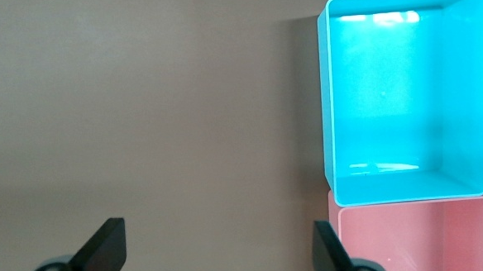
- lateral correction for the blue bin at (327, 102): Right.
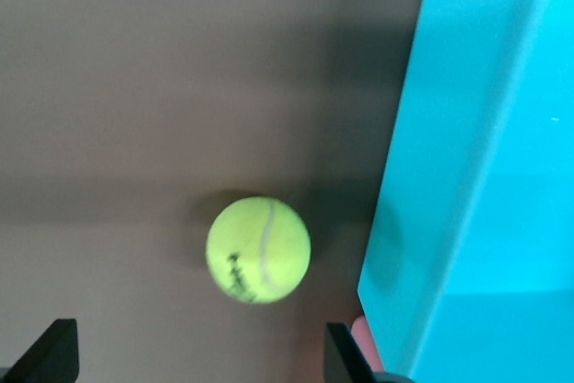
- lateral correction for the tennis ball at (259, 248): Right.
